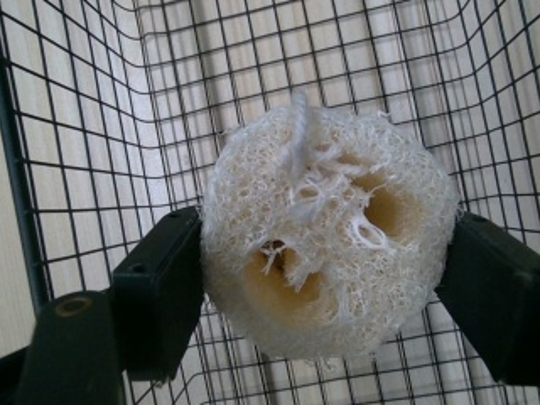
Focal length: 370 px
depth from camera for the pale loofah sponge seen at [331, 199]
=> 7.0cm
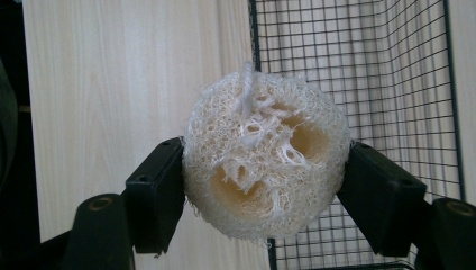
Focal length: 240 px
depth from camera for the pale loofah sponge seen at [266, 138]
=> 7.1cm
